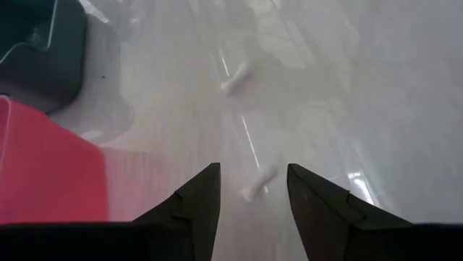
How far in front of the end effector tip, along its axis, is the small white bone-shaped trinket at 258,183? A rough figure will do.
2 cm
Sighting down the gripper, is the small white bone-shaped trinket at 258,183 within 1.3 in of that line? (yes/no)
yes
